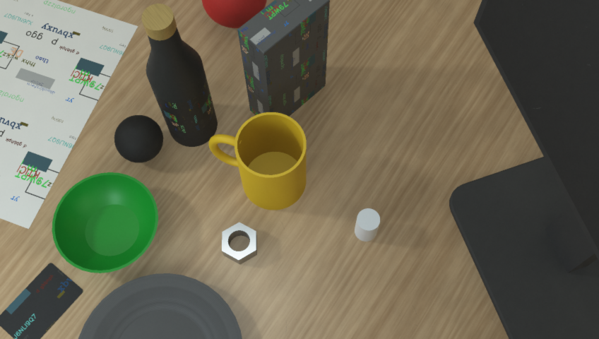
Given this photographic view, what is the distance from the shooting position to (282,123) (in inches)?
31.12

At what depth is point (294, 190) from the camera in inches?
31.77

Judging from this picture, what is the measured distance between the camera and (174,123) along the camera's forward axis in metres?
0.820

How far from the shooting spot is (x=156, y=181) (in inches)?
33.77

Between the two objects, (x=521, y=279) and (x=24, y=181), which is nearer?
(x=521, y=279)

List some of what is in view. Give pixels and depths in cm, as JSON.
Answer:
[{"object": "cylinder", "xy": [366, 224], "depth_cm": 79.1}, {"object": "bowl", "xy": [104, 222], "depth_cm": 83.4}]

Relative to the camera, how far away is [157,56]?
713 mm

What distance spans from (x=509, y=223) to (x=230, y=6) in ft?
1.384

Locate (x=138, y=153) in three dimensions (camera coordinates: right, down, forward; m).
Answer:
(-0.186, -0.018, 0.827)

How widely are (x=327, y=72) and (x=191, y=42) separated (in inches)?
7.18

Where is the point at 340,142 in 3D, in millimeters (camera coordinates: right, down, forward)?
(50, -33, 876)

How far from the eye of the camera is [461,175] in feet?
2.814

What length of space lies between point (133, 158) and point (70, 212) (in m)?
0.094

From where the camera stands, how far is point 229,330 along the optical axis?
0.776 meters

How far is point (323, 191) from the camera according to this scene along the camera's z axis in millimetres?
852

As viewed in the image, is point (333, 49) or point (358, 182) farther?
point (333, 49)

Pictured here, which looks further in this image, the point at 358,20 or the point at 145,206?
the point at 358,20

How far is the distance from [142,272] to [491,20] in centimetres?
47.5
